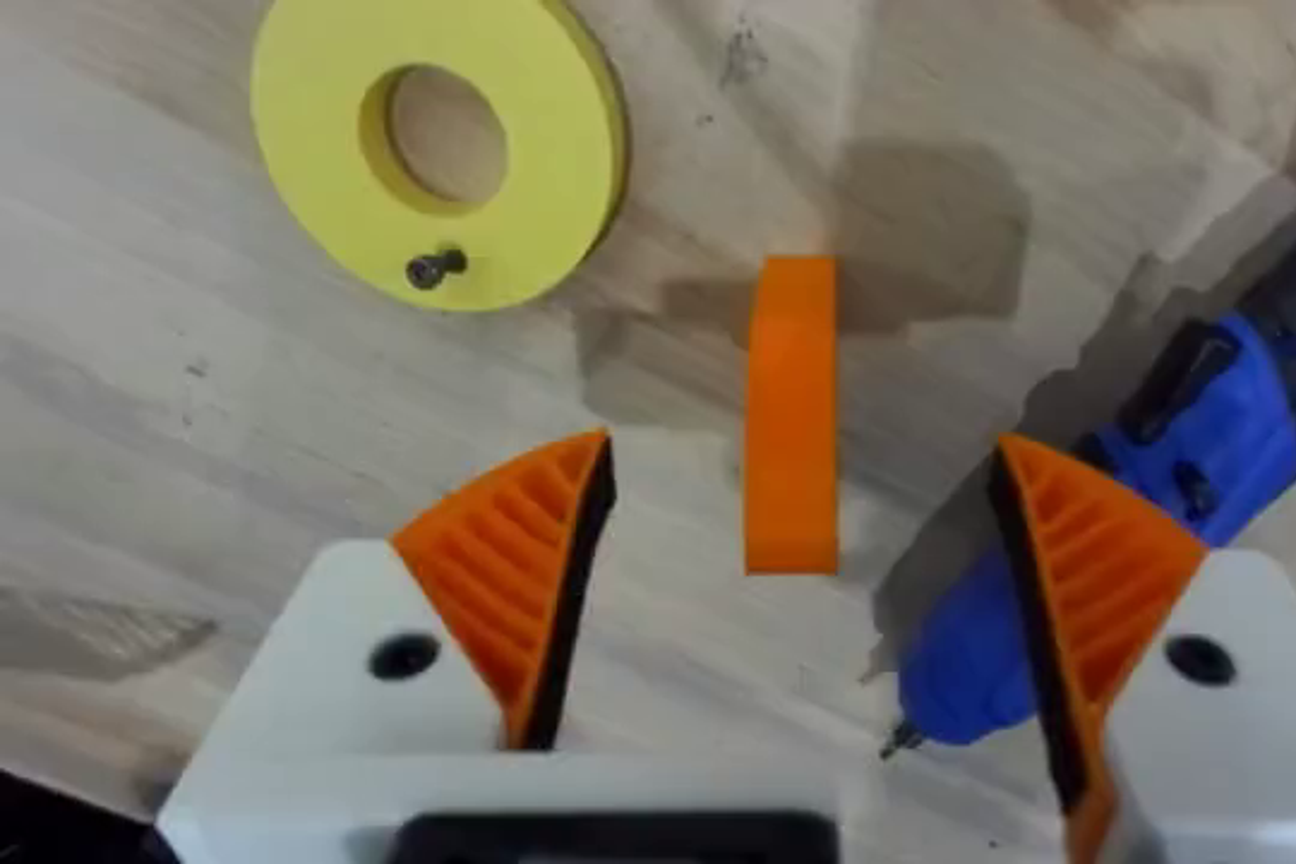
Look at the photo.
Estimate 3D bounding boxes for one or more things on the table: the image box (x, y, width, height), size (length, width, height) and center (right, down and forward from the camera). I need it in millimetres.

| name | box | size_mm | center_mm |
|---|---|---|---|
| orange rectangular block | [744, 257, 94, 317] | [41, 20, 89] | [35, -11, 207] |

